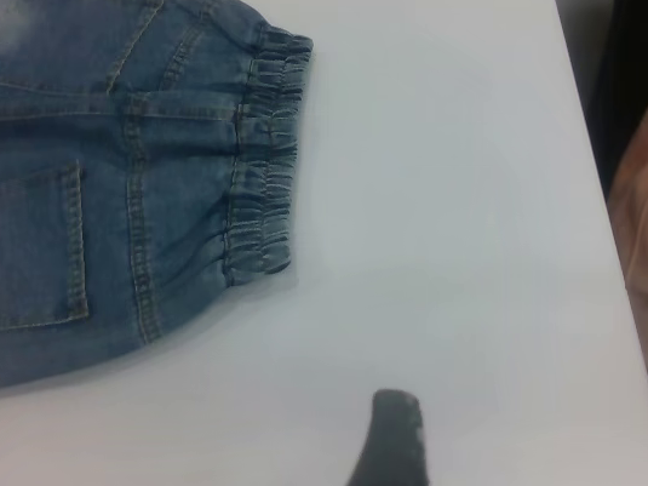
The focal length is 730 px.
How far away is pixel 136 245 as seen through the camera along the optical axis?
469 mm

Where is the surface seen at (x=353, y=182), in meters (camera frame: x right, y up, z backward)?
(0.020, 0.041, -0.499)

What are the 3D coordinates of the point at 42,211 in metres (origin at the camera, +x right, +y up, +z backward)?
(-0.185, 0.021, -0.490)

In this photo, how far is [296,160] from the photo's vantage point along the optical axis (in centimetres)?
51.0

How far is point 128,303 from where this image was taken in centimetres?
44.8

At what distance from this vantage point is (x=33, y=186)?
0.50m

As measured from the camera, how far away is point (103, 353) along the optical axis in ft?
1.42

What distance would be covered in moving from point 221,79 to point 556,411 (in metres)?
0.32

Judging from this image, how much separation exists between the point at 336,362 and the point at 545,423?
120 millimetres

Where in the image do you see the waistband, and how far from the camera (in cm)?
(259, 152), 50.5 cm

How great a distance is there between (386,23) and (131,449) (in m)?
0.37

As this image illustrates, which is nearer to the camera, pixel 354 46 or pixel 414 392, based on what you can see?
pixel 414 392

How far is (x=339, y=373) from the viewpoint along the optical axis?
16.70 inches

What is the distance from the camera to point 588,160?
1.620ft

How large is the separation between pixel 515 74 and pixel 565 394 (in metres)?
0.25

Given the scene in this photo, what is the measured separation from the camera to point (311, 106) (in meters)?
0.54
